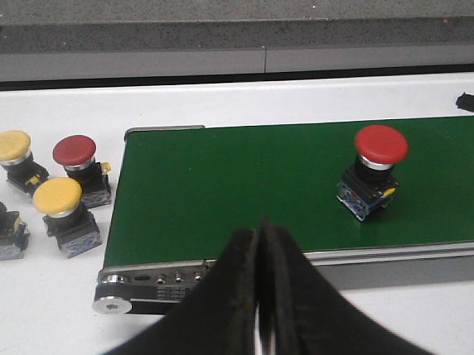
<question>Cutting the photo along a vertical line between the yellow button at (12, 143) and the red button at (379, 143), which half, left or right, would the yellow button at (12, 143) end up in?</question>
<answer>Left</answer>
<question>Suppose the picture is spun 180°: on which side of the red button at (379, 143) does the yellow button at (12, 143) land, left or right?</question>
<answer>Right</answer>
